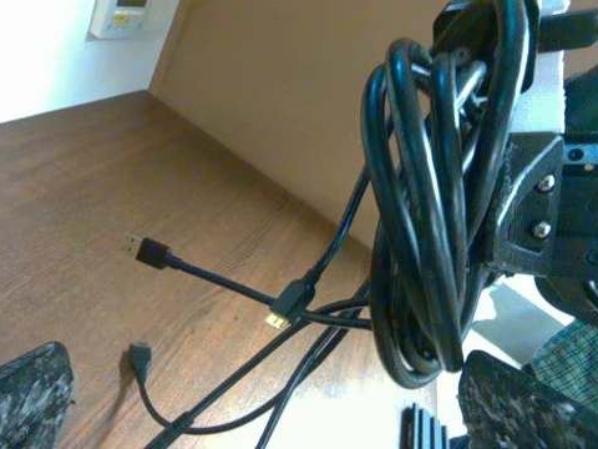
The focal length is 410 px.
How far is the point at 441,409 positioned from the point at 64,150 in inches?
28.27

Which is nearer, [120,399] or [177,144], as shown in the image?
[120,399]

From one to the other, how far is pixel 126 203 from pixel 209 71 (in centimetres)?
39.5

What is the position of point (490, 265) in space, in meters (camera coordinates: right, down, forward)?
(0.067, 0.014, 0.145)

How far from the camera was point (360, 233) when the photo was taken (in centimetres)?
90.2

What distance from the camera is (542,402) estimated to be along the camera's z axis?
0.238 ft

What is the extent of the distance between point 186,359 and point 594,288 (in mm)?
394

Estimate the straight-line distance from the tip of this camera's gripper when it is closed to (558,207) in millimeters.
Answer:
174

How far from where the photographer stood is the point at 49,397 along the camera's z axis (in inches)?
3.21

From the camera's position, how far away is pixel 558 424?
69 mm

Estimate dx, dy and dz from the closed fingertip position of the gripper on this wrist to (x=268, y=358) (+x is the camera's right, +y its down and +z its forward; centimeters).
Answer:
(-3.4, 14.3, 43.7)

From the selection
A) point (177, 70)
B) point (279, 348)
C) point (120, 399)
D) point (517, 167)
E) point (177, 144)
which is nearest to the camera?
point (517, 167)

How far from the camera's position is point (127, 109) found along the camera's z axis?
31.18 inches

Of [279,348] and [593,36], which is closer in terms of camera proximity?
[593,36]

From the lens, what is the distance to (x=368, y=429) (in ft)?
1.759

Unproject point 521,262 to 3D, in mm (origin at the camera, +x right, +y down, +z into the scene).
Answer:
(94, 16, 176)

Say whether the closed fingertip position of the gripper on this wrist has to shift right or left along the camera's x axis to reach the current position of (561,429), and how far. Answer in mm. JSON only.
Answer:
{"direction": "right", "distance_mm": 50}

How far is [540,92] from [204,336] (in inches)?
17.27

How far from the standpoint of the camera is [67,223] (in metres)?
0.510

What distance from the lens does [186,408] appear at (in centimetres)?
42.3

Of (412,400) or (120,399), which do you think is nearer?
(120,399)

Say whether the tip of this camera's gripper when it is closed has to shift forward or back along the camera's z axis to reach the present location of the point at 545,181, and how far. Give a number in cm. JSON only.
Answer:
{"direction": "forward", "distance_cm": 8.9}

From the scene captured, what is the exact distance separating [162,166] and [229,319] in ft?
1.078

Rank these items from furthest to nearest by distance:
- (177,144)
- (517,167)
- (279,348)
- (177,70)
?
(177,70) → (177,144) → (279,348) → (517,167)

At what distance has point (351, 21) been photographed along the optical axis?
743mm

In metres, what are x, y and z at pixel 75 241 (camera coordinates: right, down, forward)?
(-0.286, 0.021, 0.498)

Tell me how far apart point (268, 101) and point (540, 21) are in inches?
27.76
